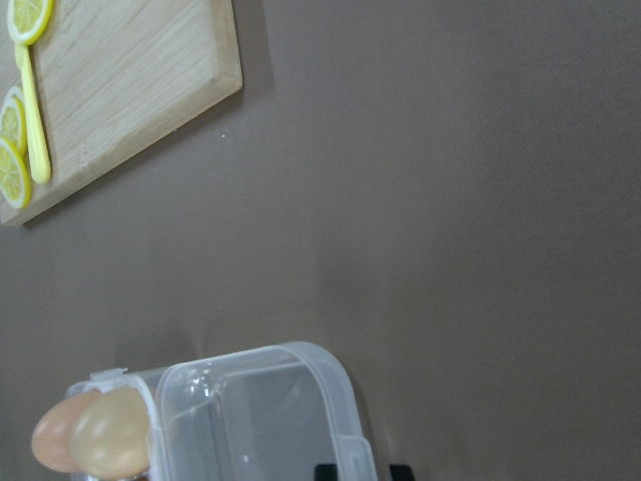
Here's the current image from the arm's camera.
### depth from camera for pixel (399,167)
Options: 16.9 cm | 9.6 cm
16.9 cm

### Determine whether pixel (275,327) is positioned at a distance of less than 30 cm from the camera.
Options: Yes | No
Yes

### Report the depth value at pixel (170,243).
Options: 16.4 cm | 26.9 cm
26.9 cm

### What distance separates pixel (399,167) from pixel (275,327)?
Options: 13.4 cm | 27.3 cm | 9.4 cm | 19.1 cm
9.4 cm

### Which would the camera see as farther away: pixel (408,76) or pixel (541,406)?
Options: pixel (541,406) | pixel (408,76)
pixel (408,76)

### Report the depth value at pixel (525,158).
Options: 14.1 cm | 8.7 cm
14.1 cm

